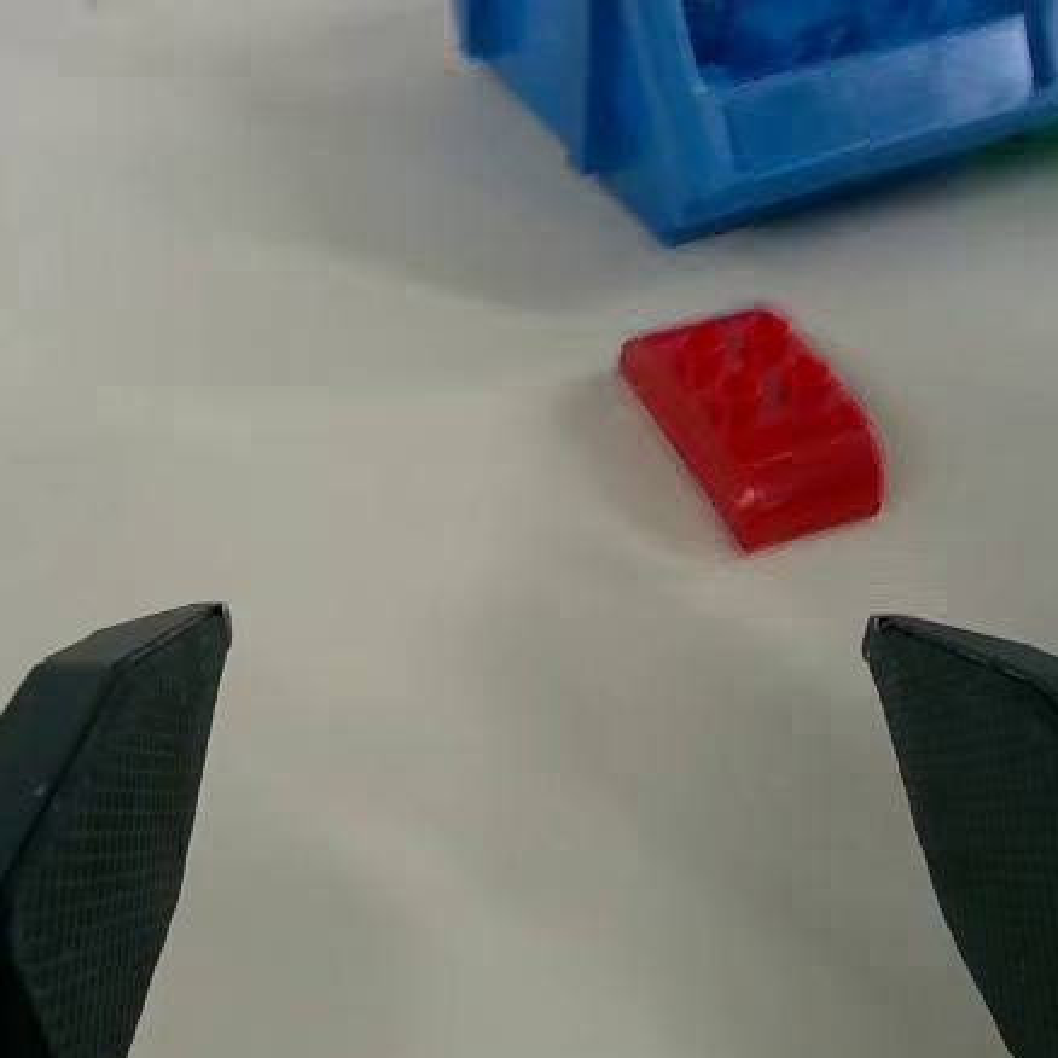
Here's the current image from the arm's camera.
Query: Is the red brick small enough across to fit a 0.06 m opening? Return JSON.
Result: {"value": true}
